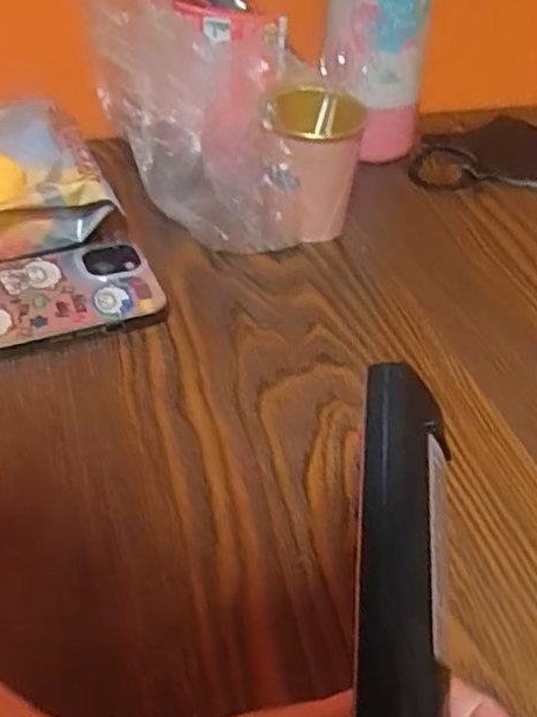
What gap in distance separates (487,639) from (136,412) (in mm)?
195

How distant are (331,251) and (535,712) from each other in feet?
1.01

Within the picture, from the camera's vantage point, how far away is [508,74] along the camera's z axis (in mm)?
692

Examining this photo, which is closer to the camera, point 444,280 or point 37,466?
point 37,466

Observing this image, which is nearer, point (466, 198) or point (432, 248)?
point (432, 248)

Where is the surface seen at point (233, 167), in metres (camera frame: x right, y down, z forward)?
(-0.021, -0.123, 0.485)

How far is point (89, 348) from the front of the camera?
1.287 feet

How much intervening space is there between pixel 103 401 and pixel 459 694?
9.41 inches

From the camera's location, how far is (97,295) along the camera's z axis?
0.41 meters

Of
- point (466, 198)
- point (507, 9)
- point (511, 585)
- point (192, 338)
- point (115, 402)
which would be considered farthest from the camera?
point (507, 9)

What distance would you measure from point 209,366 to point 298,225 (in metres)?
0.13

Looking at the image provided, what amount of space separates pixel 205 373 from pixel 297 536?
0.11 m

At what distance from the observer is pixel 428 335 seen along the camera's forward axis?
0.40 meters

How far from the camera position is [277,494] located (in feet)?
1.05

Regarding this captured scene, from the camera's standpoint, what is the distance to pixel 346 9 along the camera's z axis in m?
0.49

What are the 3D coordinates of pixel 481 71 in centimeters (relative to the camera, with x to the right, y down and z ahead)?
(20.4, -27.0, 68.6)

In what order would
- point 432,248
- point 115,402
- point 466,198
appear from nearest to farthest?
point 115,402, point 432,248, point 466,198

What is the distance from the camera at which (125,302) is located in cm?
40.7

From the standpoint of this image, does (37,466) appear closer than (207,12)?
Yes

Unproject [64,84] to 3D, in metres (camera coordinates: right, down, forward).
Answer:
(-0.187, -0.252, 0.716)

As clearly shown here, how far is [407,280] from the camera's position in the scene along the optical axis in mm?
438

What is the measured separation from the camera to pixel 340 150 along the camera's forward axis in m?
0.43

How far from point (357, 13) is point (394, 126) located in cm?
7.7
